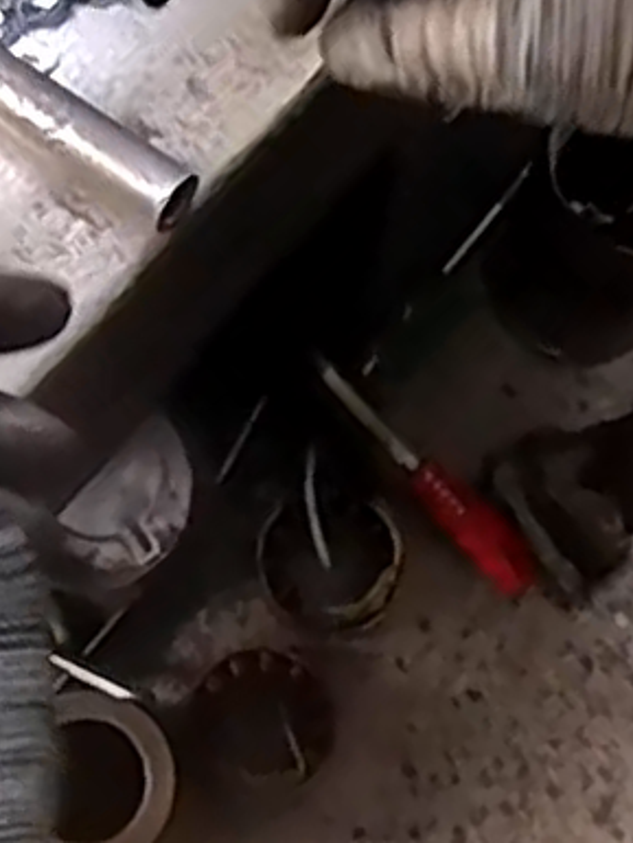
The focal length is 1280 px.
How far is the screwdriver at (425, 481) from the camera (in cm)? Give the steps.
Edge pixels: (314, 352), (531, 586)
True size parallel to the image plane ~ 19.6 cm
Size in pixels = sqrt((531 - 314)**2 + (586 - 352)**2) = 319 px
Depth = focal length * true size / size in pixels = 1280 * 19.6 / 319 = 78.6 cm
